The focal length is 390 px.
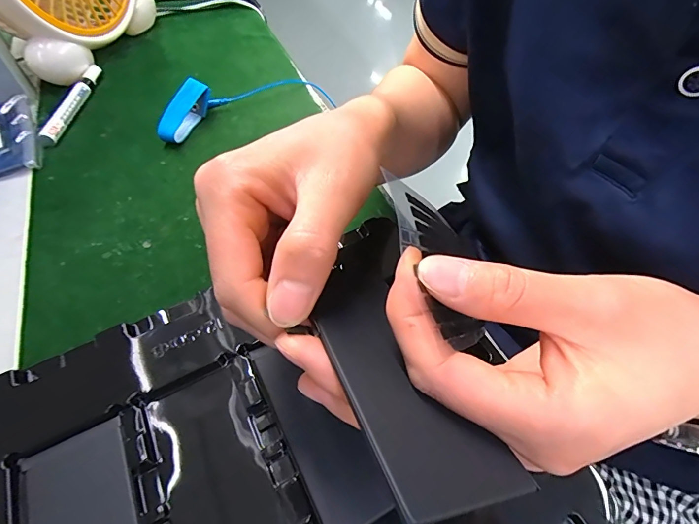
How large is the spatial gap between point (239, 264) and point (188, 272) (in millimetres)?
183

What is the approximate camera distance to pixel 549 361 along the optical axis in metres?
0.13

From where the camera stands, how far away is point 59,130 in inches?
15.64

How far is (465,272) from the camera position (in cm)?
13.1

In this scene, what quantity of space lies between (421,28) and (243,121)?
208 millimetres

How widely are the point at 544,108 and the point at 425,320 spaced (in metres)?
0.16

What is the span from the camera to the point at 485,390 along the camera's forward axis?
118mm

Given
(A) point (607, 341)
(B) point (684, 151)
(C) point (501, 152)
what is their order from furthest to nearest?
(C) point (501, 152), (B) point (684, 151), (A) point (607, 341)

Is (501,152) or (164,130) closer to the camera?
(501,152)

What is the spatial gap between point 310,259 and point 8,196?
37.1cm

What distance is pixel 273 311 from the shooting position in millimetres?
135

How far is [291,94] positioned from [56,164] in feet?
0.82

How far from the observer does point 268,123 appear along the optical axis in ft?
1.40

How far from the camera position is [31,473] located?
0.652 ft

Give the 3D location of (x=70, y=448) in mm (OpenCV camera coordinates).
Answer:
(-147, 99, 206)

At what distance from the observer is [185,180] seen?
363 mm

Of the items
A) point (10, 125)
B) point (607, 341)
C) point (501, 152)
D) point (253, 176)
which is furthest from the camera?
point (10, 125)

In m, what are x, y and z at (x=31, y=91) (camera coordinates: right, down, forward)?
(-0.347, -0.186, 0.425)

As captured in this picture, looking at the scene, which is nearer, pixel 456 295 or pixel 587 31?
pixel 456 295

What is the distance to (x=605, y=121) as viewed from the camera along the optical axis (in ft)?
0.62

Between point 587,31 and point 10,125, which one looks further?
point 10,125

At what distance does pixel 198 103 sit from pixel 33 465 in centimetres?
34.0

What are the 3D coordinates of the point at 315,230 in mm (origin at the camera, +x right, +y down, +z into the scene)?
(-12, -11, 135)
